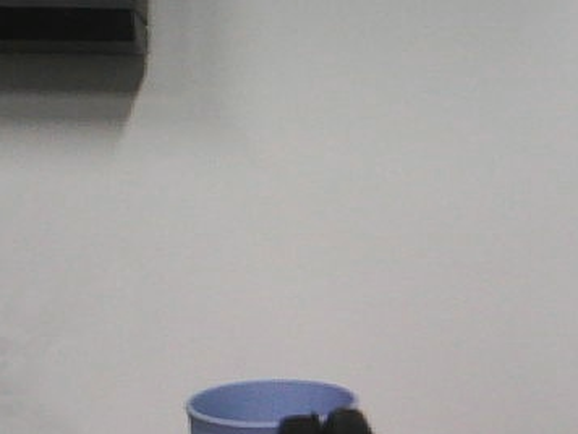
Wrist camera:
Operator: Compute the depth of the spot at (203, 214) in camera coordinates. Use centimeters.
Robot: 58.9
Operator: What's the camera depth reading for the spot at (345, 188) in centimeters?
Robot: 59.1
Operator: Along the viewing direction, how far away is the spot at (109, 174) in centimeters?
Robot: 58.5
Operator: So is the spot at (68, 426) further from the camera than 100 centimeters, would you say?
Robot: no
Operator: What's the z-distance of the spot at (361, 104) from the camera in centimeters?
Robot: 58.6
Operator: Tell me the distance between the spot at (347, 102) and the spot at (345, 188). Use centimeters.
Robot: 6.3
